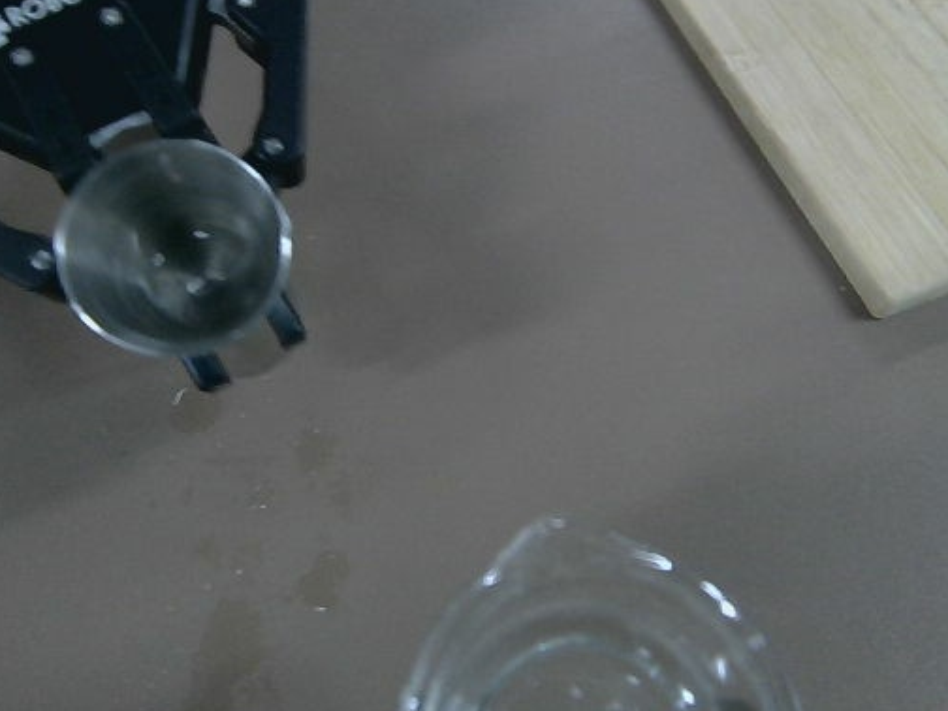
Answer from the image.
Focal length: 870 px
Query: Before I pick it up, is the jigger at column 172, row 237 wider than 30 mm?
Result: Yes
